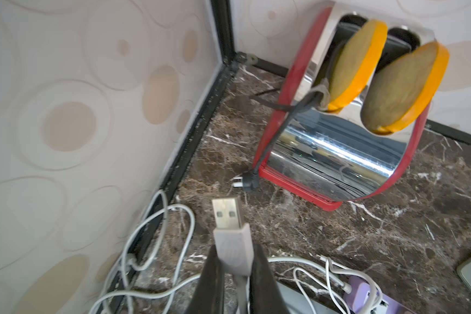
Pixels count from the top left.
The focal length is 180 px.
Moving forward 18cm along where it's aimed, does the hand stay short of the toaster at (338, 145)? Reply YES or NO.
NO

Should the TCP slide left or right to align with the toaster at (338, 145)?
Right

